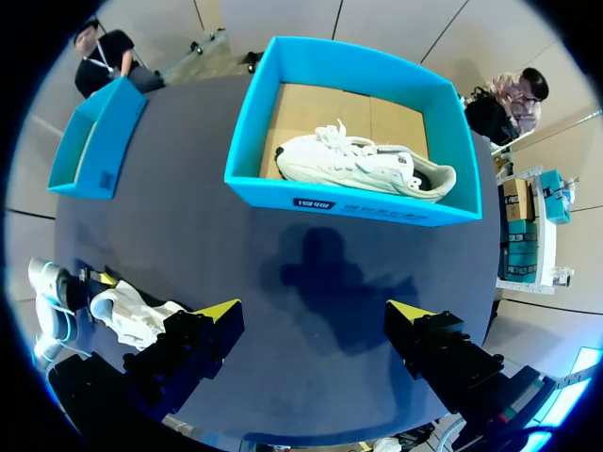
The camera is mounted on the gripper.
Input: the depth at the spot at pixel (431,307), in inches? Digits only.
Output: 14.2
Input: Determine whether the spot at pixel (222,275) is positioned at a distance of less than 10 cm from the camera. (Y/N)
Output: N.
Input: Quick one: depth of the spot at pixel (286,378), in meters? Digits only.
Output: 0.321
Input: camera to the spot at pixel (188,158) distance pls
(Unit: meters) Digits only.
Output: 0.330
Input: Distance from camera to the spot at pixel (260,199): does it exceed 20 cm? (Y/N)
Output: Y.
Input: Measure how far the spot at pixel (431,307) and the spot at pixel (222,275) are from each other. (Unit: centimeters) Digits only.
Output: 43.5
